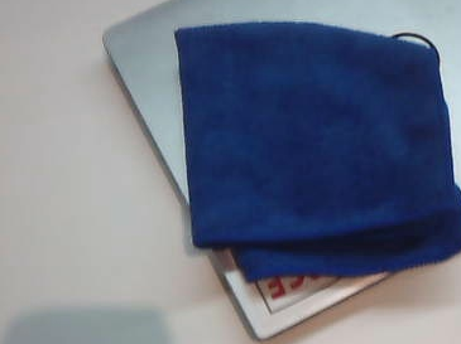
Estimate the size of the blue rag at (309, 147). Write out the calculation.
Actual size ~ 14.3 cm
Opposite edges: (185, 158), (448, 136)
Size in the image = sqrt((448 - 185)**2 + (158 - 136)**2) = 264 px
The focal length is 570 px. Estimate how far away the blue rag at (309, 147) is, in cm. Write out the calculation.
Depth = focal length * actual size / size in the image = 570 * 14.3 / 264 = 30.9 cm
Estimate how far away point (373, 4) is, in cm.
37.2
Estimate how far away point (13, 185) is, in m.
0.371
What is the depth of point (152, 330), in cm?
34.2
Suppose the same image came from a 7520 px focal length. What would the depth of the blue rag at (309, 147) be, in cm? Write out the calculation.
Depth = focal length * actual size / size in the image = 7520 * 14.3 / 264 = 407.3 cm
